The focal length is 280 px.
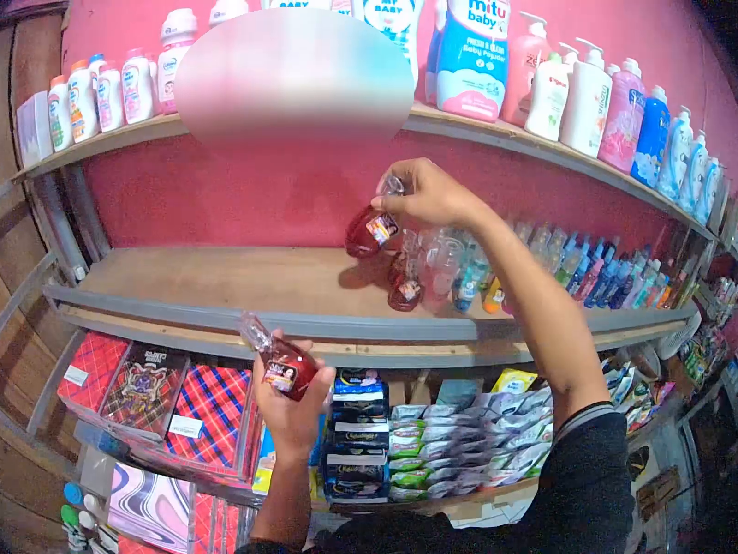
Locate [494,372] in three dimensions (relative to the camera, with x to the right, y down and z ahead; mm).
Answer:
(379, 282, 748)

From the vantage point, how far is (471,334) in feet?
1.35

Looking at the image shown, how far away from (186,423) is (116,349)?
300mm

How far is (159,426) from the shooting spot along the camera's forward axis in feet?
1.34

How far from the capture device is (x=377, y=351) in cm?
44.8

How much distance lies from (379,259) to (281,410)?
427 millimetres

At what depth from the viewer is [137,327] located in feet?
1.30

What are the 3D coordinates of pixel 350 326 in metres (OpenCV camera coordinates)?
(-0.026, 0.071, 0.398)

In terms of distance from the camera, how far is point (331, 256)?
618mm

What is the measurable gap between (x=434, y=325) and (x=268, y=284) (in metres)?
0.33

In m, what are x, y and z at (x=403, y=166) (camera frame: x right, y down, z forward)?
(0.044, -0.138, 0.334)

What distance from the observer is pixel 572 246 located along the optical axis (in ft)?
1.75

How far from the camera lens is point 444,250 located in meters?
0.47

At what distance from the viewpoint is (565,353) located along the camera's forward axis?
248 mm

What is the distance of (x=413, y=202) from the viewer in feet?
1.00
